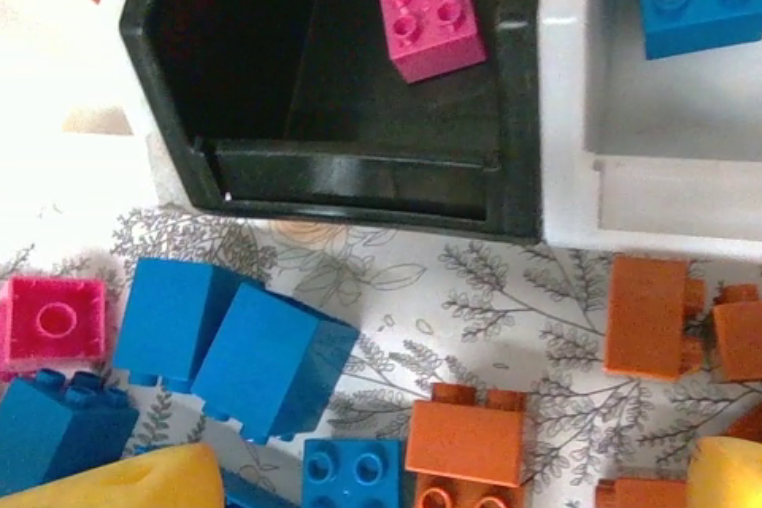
Query: If a hook dragged the blue brick @ x=53, y=429 horizontally until it lined up with the picture's centre, would it move right or left?
Result: right
Query: If the blue brick @ x=53, y=429 were turned to face away from the magenta brick @ x=431, y=24, which way would it face in the image, right or left?
Result: left
Query: Taking error as where the robot ended minus where it should be, in image x increasing rightward: if it should be at the orange brick @ x=653, y=294 but ended at the magenta brick @ x=431, y=24, is the error negative or positive?
Result: negative
